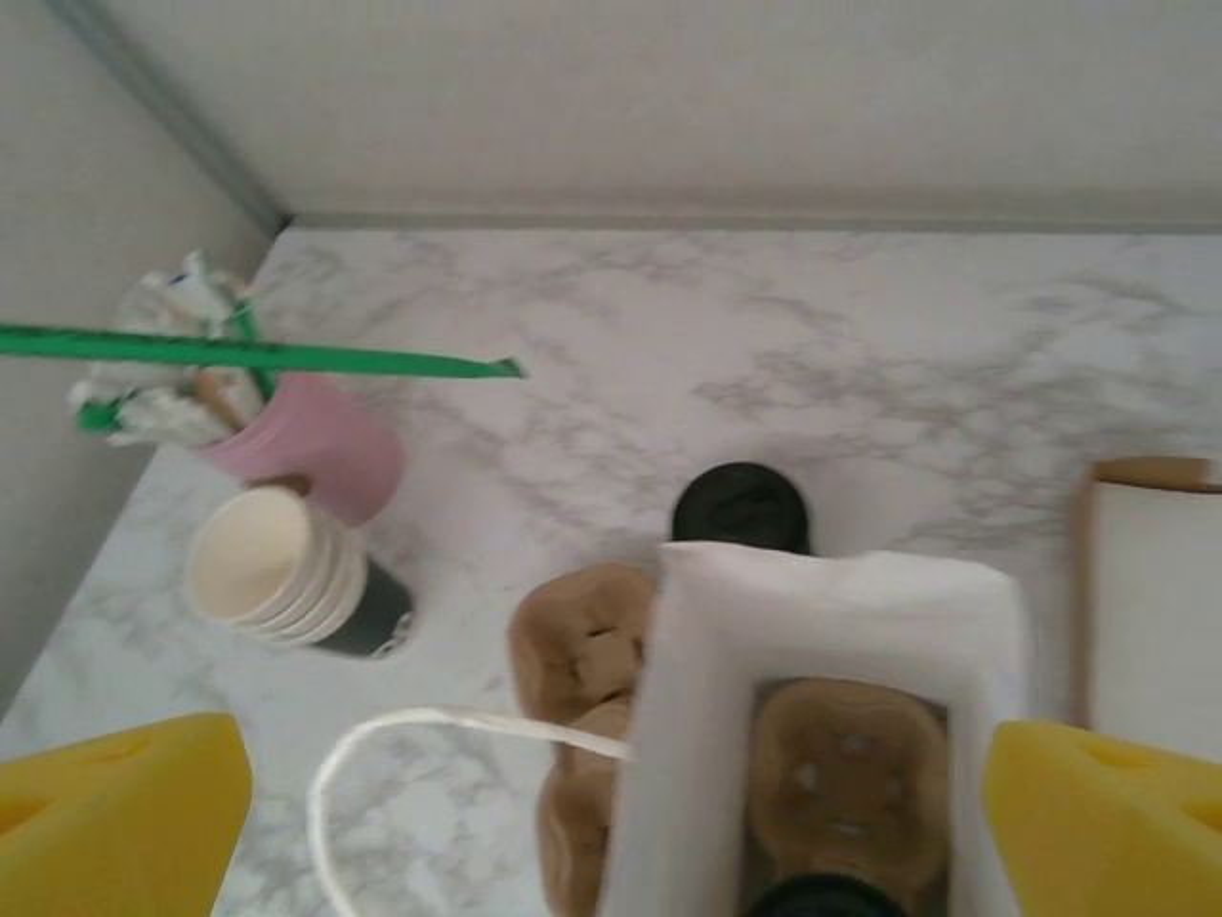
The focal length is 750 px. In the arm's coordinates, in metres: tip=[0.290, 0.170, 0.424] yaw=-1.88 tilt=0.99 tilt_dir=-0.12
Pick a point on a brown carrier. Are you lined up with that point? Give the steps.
Brown carrier: at (846, 763)
Where the gripper would land if it went straight down: (812, 868)
Error right in the image ≈ 0.024 m
Error up in the image ≈ 0.056 m
Image right, in the arm's axes = (cos(yaw), sin(yaw)) = (cos(-1.88), sin(-1.88)) = (-0.304, -0.953)
Image up, in the arm's axes = (-sin(yaw), cos(yaw)) = (0.953, -0.304)
Move = error right × image right + error up × image up = 0.024 × (-0.304, -0.953) + 0.056 × (0.953, -0.304) = (0.046, -0.040) m
Target = tip + move = (0.290, 0.170) + (0.046, -0.040) = (0.336, 0.130) m
Distance to move = √(0.046² + (-0.040)²) = 0.061 m
Lined up (within 0.02 m)? 0.061 ≥ 0.02, so no
